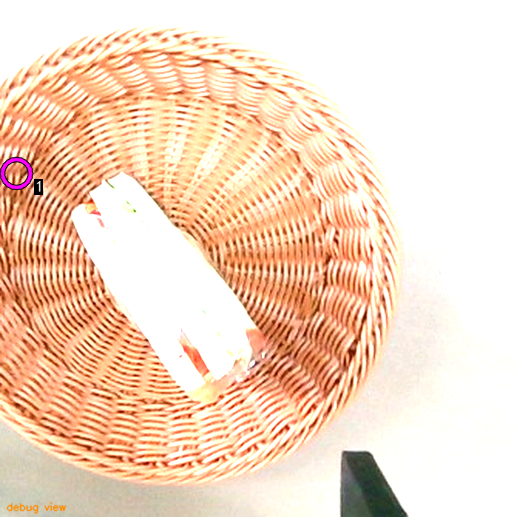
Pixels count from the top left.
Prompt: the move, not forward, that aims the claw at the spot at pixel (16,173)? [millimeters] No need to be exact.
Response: left 113 mm and up 59 mm

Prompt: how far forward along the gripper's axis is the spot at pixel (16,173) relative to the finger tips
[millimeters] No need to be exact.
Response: 250 mm

